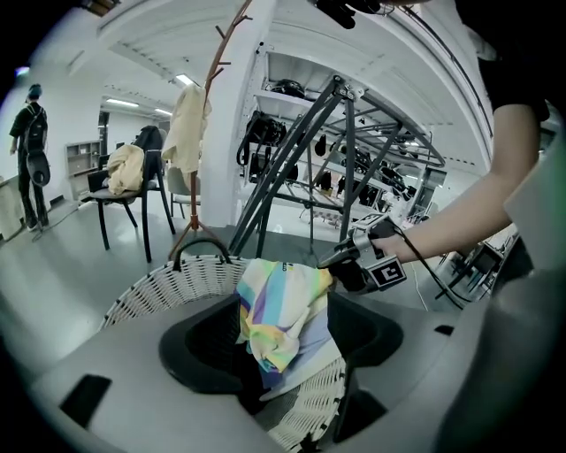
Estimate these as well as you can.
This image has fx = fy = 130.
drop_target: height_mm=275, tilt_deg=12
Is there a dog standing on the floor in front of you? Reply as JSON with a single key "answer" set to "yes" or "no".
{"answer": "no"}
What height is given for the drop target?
275 mm
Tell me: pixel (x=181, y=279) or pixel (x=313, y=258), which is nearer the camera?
Pixel (x=181, y=279).
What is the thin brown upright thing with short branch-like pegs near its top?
A coat stand
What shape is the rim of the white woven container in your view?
Its rim is rounded.
